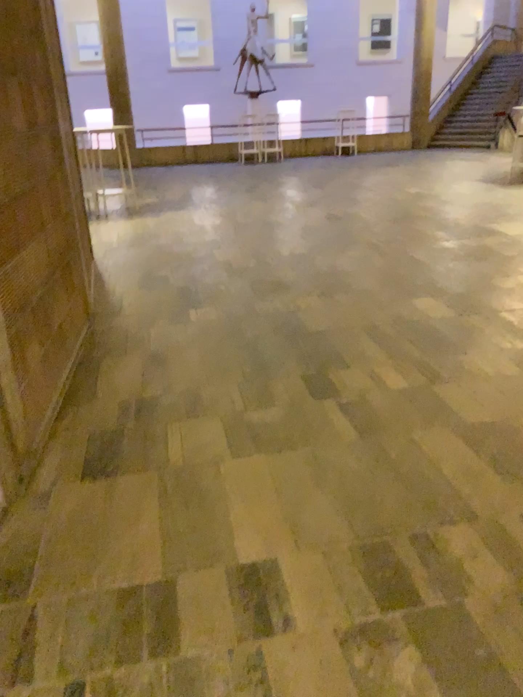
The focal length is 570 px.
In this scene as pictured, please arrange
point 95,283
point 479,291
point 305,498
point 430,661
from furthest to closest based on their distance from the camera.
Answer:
point 95,283
point 479,291
point 305,498
point 430,661

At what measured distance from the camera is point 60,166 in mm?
3734

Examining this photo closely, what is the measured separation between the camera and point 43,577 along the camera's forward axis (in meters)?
1.90

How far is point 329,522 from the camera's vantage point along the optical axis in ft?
6.78

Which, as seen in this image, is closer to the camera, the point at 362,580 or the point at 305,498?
the point at 362,580

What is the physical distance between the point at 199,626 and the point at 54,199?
2.71 metres

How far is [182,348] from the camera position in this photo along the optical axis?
3.65m

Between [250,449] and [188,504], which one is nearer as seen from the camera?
[188,504]

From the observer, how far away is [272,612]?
171cm

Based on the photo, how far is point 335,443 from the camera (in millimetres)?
2564

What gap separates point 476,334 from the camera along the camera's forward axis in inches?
144

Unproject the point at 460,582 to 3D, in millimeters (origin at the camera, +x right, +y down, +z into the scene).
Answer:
(619, 749, 1779)

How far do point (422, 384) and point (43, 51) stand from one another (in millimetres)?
2974

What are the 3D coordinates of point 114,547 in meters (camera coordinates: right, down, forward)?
(-0.51, 0.72, 2.01)

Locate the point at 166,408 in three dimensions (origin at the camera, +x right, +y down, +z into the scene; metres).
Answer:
(-0.48, 0.35, 2.95)

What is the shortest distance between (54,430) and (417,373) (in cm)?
192

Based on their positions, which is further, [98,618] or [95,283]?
[95,283]

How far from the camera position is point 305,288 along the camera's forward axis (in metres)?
4.64

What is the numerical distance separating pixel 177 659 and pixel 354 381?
183cm

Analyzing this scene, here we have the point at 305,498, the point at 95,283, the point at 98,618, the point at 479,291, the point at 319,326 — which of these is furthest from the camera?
the point at 95,283

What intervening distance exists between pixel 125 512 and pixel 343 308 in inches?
97.2

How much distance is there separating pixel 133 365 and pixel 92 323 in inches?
32.7

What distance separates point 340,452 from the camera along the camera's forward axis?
2.50 meters
